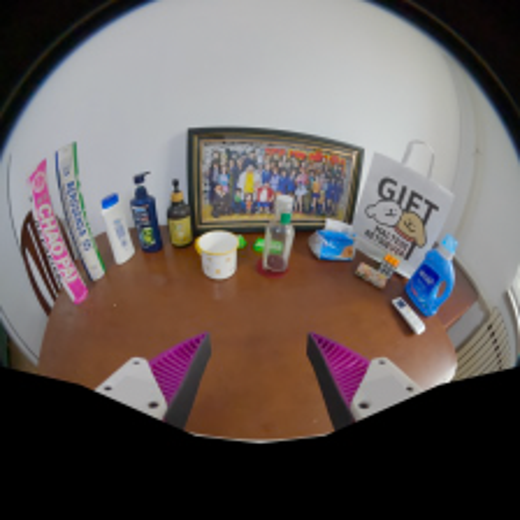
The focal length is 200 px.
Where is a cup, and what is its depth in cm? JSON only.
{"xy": [219, 254], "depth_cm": 44.0}
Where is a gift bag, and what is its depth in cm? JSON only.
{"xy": [400, 217], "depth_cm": 51.4}
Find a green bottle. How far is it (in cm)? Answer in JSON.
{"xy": [179, 214], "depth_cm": 51.6}
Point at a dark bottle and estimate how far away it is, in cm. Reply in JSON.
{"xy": [147, 219], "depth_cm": 48.0}
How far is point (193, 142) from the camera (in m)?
0.49
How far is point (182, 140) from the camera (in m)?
0.52
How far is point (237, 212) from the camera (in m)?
0.64
